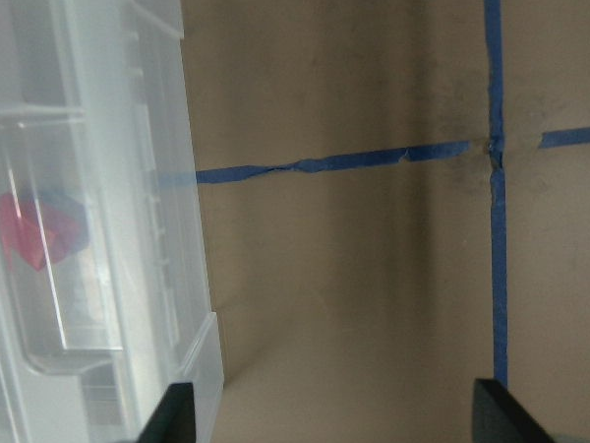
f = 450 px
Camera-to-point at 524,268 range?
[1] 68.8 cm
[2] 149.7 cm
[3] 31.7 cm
[3] 31.7 cm

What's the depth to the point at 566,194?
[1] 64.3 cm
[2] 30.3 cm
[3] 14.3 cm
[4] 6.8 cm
[2] 30.3 cm

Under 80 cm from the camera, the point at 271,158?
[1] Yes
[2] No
[1] Yes

